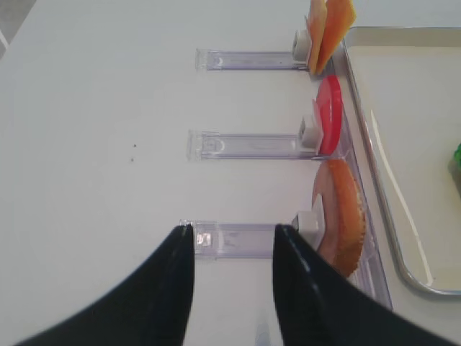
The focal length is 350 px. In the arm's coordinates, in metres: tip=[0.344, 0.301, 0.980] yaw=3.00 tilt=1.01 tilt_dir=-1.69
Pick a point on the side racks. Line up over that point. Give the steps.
Side racks: at (248, 144)
Going straight down, the gripper lands at: (241, 342)
Error right in the picture ~ 0.013 m
Error up in the picture ~ 0.201 m
Picture right, in the arm's axes = (cos(yaw), sin(yaw)) = (cos(3.00), sin(3.00)) = (-0.990, 0.141)
Picture up, in the arm's axes = (-sin(yaw), cos(yaw)) = (-0.141, -0.990)
Move = error right * picture right + error up * picture up = 0.013 * (-0.990, 0.141) + 0.201 * (-0.141, -0.990) = (-0.041, -0.197) m
Target = tip + move = (0.344, 0.301) + (-0.041, -0.197) = (0.303, 0.104) m
Distance to move = sqrt((-0.041)**2 + (-0.197)**2) = 0.201 m
Already lined up (within 0.02 m)? 0.201 >= 0.02, so no
